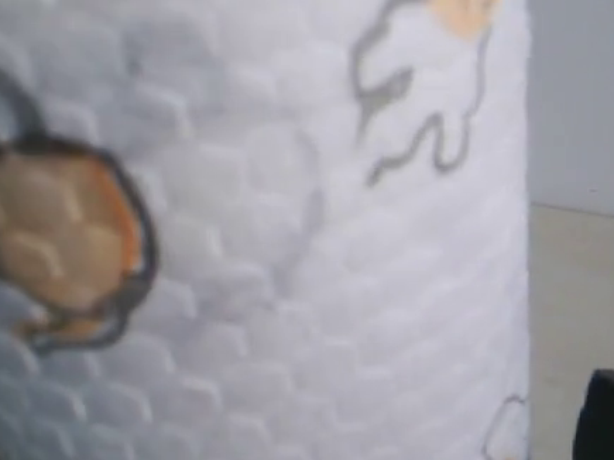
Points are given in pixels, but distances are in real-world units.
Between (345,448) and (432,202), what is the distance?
26 mm

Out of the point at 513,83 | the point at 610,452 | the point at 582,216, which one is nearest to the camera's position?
the point at 513,83

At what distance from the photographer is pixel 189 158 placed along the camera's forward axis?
0.05 metres

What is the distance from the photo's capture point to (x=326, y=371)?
65 mm

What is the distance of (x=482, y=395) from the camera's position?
79 mm

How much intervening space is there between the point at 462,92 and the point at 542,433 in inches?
11.38

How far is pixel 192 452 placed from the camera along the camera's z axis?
0.222 ft

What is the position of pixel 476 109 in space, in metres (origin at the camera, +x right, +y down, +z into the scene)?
(0.016, -0.011, 0.064)

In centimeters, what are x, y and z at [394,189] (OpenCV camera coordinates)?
(0.8, -0.4, 6.0)

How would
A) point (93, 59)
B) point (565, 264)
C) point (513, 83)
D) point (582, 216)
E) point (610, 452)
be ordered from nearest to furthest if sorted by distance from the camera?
point (93, 59), point (513, 83), point (610, 452), point (565, 264), point (582, 216)

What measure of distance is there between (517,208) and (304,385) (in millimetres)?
31

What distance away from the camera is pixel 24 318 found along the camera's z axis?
63 millimetres

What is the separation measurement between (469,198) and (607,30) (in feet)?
1.31

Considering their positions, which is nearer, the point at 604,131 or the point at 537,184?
the point at 604,131

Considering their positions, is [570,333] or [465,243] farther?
[570,333]

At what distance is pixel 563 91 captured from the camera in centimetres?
44.4

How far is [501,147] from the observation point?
7.0 centimetres

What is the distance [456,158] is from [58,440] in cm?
4.8

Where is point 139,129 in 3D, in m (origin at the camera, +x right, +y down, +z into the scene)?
(-0.013, -0.008, 0.052)

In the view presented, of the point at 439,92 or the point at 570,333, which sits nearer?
the point at 439,92

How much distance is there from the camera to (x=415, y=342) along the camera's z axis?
0.224ft

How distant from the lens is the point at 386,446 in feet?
0.24
